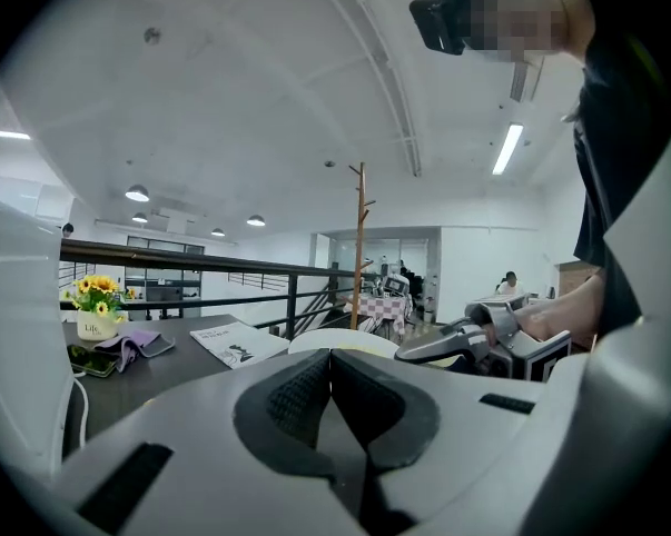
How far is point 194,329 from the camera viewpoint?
44.4cm

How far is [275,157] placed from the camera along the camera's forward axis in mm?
3310

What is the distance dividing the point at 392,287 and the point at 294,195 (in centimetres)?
421.6

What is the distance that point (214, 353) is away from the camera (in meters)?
0.337

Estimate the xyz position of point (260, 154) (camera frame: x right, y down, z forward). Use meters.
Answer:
(-1.644, -2.569, 3.152)

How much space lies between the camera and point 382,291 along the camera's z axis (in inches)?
73.32

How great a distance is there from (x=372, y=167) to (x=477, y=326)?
4.310 m

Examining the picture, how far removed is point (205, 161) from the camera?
3086mm

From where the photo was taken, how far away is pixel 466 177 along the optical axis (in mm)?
2998

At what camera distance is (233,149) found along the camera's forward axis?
2874mm

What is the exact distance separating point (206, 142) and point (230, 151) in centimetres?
57.9

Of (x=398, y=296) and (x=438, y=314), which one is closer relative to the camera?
(x=398, y=296)

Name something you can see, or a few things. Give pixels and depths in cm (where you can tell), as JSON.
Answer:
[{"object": "purple cloth", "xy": [137, 344]}, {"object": "dark grey table", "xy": [173, 367]}, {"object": "dark phone", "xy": [91, 363]}, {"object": "black railing", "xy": [194, 260], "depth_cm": 62.8}, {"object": "printed booklet", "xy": [239, 344], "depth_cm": 40.6}]

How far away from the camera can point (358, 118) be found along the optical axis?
227.7 centimetres

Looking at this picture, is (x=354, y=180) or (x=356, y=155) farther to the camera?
(x=354, y=180)

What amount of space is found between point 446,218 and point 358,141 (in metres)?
2.432

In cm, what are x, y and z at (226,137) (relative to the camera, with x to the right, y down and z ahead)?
(-215.7, -264.8, 249.6)

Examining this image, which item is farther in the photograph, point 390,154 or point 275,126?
point 390,154
